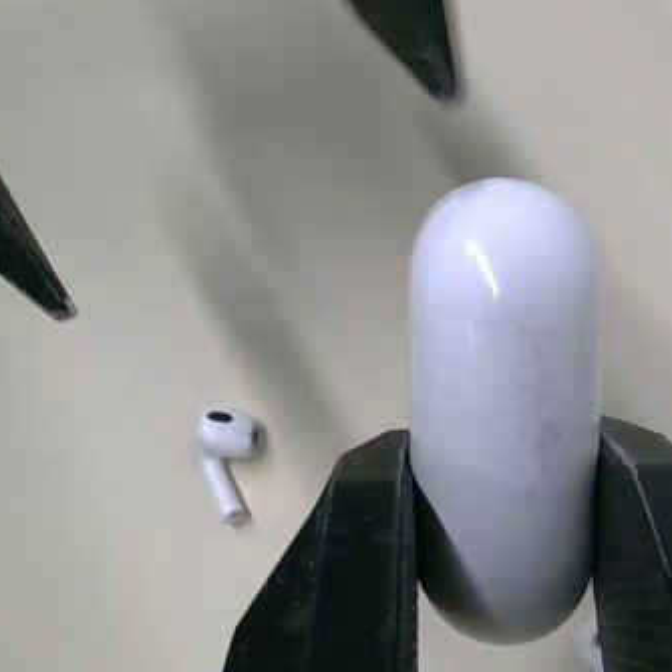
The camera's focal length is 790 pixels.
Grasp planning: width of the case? 2.0 centimeters.
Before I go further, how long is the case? 4.9 centimeters.
